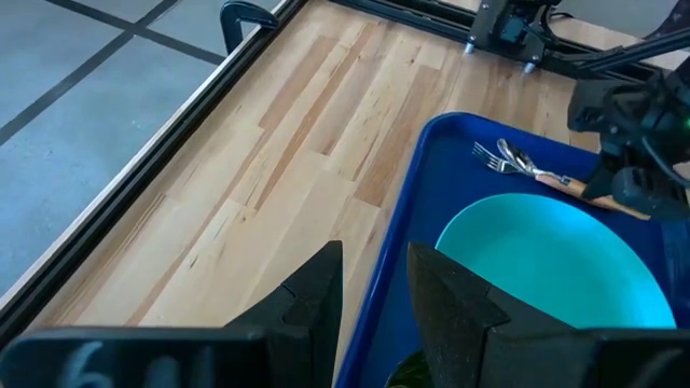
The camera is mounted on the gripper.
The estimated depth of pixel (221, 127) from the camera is 0.49 m.
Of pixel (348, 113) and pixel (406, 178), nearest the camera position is pixel (406, 178).
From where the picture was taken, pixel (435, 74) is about 0.58 m away.
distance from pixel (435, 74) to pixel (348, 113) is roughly 0.17 m
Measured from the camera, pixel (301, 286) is 0.07 m away.
